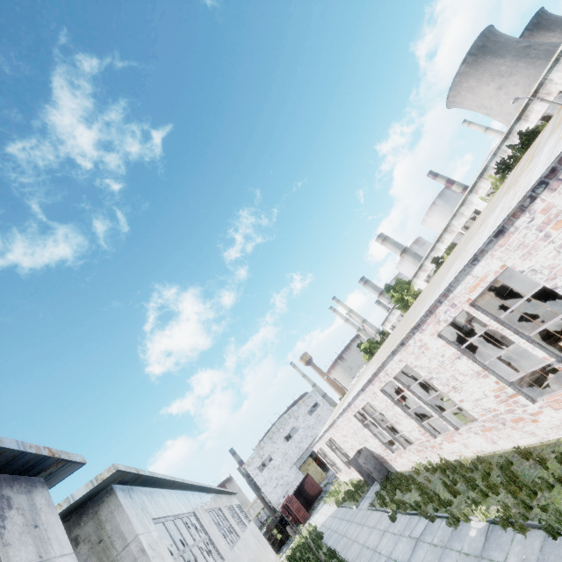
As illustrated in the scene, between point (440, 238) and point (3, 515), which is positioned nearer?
point (3, 515)

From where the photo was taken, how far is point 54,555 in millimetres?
3832

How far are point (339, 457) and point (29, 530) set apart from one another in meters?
29.6

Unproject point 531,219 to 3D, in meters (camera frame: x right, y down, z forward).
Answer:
(5.35, -1.32, 6.00)

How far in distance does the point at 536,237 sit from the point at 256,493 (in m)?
61.0

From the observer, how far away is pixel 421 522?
38.4ft

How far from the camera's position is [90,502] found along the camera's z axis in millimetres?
6555

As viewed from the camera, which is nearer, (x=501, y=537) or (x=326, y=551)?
(x=501, y=537)

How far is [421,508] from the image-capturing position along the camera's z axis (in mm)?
11695

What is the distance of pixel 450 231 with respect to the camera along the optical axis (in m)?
42.1

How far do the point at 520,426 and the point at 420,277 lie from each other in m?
45.0

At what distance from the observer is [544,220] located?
5.86 metres

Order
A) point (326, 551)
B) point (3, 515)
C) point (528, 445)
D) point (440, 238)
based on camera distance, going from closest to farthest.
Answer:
point (3, 515)
point (528, 445)
point (326, 551)
point (440, 238)

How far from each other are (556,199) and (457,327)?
21.7m

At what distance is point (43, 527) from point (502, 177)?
85.0ft

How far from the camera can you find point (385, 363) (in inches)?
508

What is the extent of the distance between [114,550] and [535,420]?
11.9 m

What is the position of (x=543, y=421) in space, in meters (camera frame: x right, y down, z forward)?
(7.99, 4.30, 8.57)

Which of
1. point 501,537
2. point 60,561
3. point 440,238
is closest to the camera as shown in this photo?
point 60,561

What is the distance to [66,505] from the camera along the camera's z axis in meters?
6.05

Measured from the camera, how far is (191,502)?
1252 cm

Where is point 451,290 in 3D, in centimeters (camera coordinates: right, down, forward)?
(507, 27, 834)

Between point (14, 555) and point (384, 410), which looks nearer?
point (14, 555)
